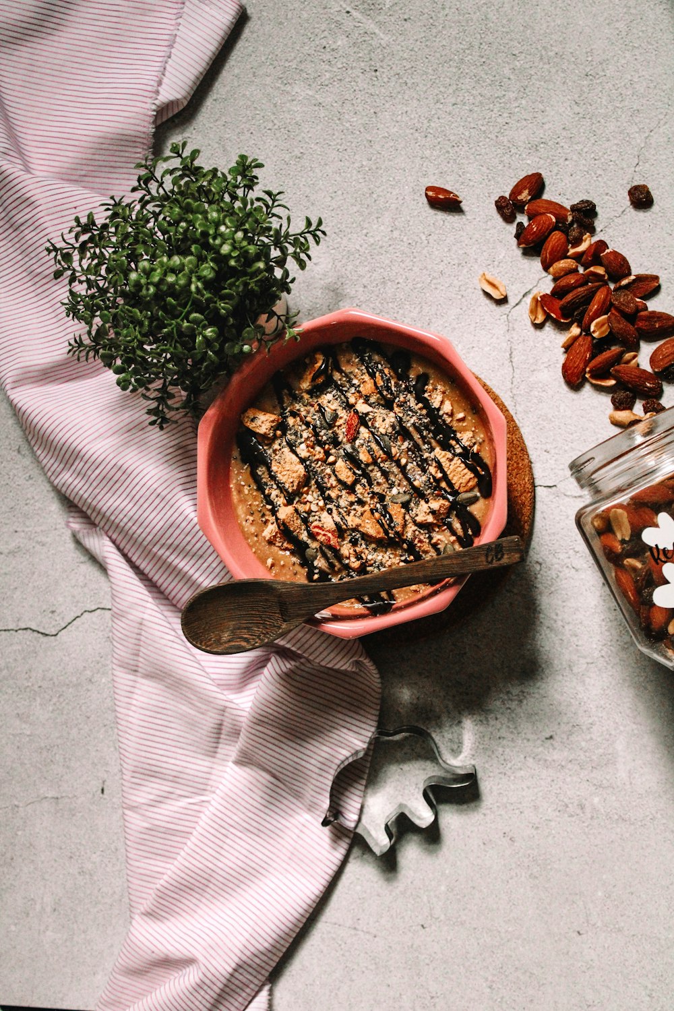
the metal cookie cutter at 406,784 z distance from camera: 50.3 cm
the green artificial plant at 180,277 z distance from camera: 42.0 cm
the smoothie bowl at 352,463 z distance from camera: 47.1 cm
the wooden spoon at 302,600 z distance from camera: 43.5 cm
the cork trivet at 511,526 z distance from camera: 48.4 cm
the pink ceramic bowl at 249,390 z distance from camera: 47.0 cm
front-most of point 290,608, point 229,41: point 290,608
